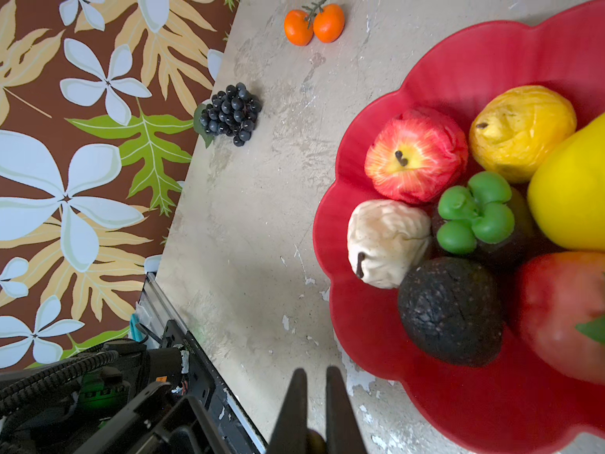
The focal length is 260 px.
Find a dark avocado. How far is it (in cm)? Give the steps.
Pixel: (451, 312)
Endpoints: (445, 362), (456, 257)
Size in the image = sqrt((456 - 445)**2 + (362 - 257)**2) = 106 px
Physical size ~ 5.6 cm
Depth = focal length * physical size / size in the image = 260 * 5.6 / 106 = 13.7 cm
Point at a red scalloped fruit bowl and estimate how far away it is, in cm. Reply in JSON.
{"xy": [506, 62], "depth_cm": 18.4}
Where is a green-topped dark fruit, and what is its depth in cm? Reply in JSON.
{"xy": [473, 211], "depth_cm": 15.7}
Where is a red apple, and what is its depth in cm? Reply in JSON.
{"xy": [411, 156], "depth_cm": 18.2}
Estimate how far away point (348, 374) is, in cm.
25.9
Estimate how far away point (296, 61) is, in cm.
41.8
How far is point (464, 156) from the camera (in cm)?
17.8
